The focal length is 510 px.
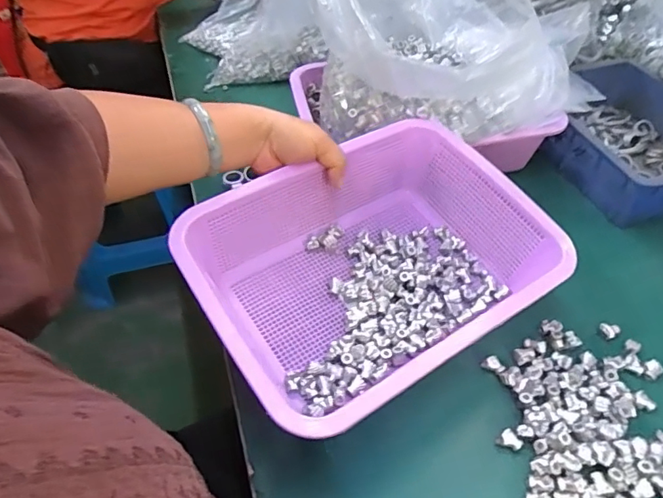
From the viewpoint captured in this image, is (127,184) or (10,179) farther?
(127,184)

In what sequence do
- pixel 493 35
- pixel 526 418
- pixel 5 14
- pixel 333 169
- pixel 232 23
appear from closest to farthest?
pixel 526 418 → pixel 333 169 → pixel 493 35 → pixel 232 23 → pixel 5 14

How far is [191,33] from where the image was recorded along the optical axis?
90.4 cm

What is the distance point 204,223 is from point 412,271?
205 mm

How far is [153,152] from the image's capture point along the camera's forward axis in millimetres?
421

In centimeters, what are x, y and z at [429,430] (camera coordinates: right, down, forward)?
(8.0, 14.7, 41.2)

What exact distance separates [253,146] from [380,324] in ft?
0.652

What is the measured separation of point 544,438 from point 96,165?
1.251 feet

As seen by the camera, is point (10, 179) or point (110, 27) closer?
point (10, 179)

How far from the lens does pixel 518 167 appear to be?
2.111ft

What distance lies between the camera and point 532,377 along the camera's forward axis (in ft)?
1.414

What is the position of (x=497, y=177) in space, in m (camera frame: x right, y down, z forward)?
(0.164, -0.070, 0.501)

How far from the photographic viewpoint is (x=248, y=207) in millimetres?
462

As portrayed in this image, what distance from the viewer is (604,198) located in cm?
57.5

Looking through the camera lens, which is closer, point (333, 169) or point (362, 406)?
point (362, 406)

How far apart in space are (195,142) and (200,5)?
2.508ft

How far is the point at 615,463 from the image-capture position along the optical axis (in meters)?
0.375

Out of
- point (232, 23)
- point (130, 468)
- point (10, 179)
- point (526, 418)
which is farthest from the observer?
point (232, 23)

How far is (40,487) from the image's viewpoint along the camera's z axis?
19.8 centimetres

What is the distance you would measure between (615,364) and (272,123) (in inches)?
14.45

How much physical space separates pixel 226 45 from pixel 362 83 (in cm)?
43.2

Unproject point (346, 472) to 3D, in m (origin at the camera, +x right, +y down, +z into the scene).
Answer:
(0.012, 0.174, 0.396)

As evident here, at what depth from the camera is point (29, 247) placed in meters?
0.318
